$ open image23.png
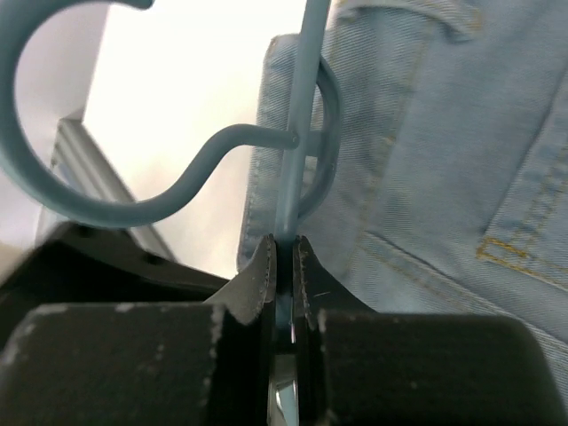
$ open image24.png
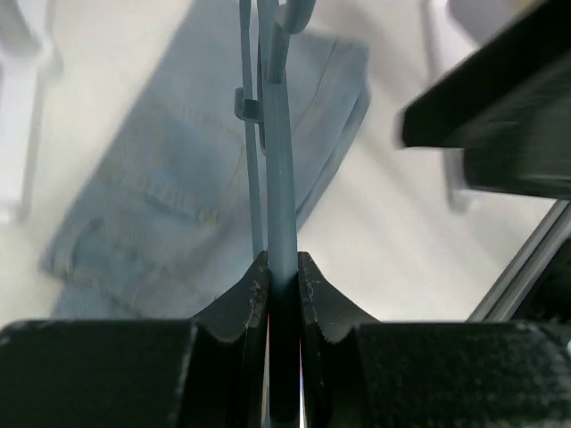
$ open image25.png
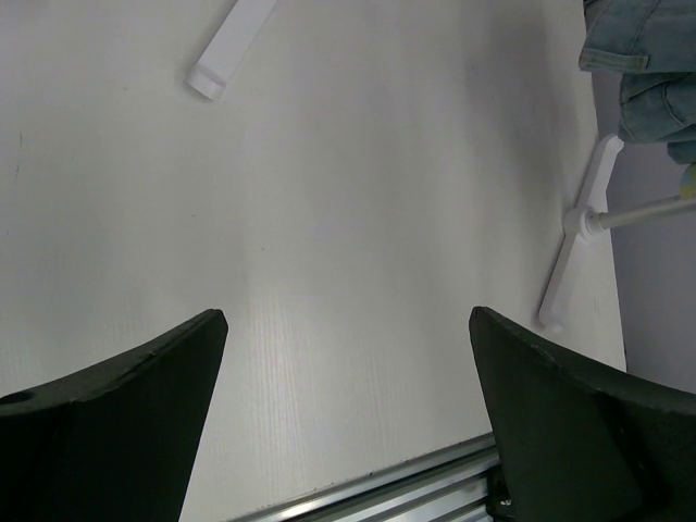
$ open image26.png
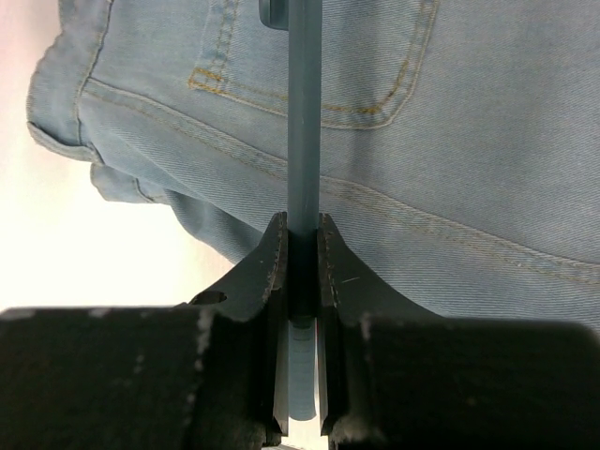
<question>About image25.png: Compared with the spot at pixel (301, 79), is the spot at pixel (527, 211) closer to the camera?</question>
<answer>No.</answer>
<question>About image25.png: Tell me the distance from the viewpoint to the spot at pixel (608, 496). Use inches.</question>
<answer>2.8 inches.</answer>
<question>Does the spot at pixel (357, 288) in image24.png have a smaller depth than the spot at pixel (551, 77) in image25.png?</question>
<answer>Yes.</answer>
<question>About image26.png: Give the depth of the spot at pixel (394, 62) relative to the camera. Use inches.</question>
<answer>6.7 inches.</answer>
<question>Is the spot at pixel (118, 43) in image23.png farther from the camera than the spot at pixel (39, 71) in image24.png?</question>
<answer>Yes.</answer>
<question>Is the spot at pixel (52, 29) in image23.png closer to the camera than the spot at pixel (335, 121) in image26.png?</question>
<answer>No.</answer>
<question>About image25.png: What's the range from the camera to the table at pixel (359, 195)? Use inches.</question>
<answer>17.7 inches.</answer>
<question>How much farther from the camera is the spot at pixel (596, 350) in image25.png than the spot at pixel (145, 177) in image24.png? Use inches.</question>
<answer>10.6 inches.</answer>
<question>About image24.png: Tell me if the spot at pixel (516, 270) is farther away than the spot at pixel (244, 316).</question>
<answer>Yes.</answer>
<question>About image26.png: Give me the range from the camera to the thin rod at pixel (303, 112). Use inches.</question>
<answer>5.2 inches.</answer>
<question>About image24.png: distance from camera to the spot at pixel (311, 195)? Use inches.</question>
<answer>16.0 inches.</answer>
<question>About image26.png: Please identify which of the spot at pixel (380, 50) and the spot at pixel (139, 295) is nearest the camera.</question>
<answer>The spot at pixel (380, 50).</answer>
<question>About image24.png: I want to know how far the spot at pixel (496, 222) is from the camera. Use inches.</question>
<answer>19.1 inches.</answer>
